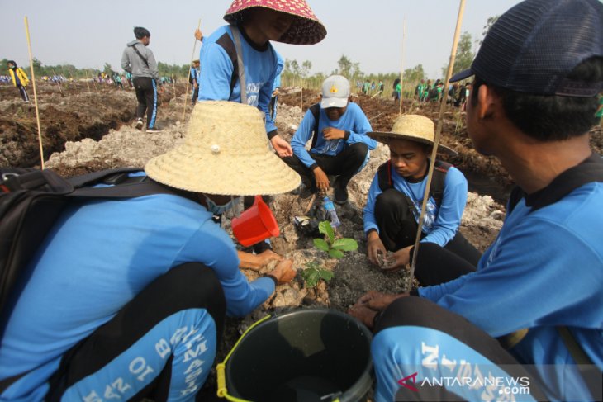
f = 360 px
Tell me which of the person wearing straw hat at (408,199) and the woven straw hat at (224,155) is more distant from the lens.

the person wearing straw hat

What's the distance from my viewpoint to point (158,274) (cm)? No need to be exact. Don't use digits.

one hundred one centimetres

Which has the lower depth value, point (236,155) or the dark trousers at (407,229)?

point (236,155)

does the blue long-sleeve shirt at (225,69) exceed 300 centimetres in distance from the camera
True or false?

false

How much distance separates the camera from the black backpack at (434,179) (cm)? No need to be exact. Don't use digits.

one hundred sixty-two centimetres

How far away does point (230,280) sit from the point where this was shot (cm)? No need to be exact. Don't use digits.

one hundred twelve centimetres

